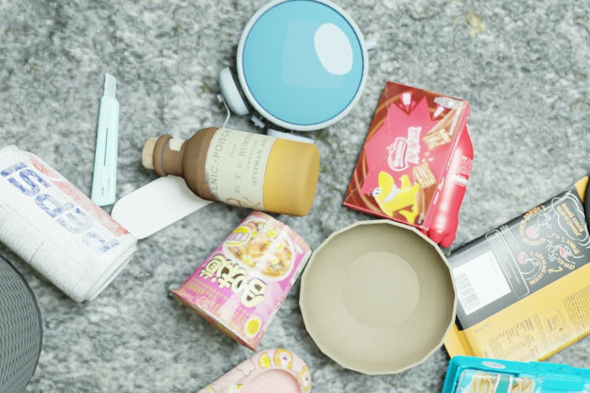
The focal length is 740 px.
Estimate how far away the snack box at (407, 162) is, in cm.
73.4
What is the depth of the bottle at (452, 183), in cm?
75.4
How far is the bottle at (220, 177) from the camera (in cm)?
67.5
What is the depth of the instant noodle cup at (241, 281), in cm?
69.6
